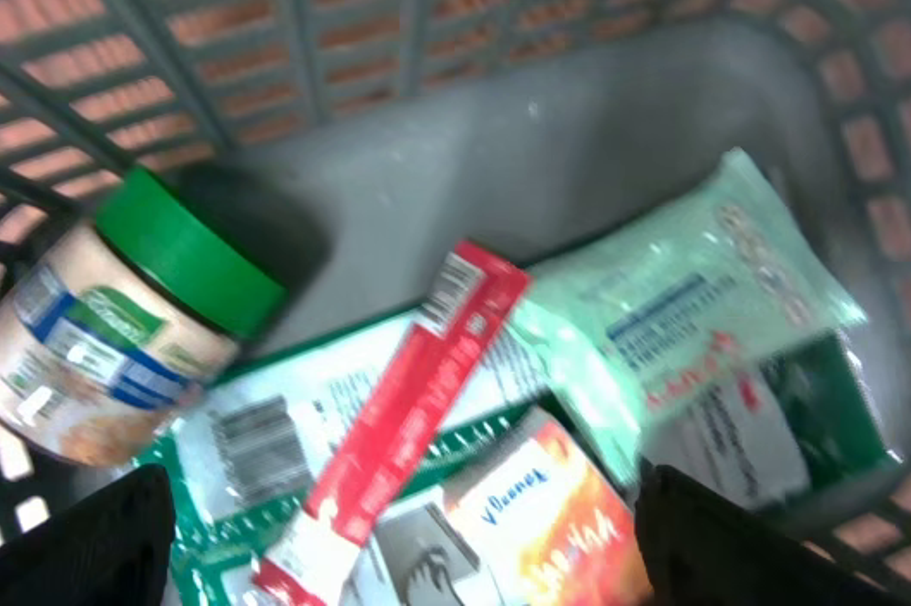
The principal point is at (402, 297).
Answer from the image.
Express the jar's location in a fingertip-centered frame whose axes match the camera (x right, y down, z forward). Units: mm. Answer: (-82, -24, 66)
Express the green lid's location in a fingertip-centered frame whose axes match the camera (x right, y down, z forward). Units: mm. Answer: (-74, -54, 69)
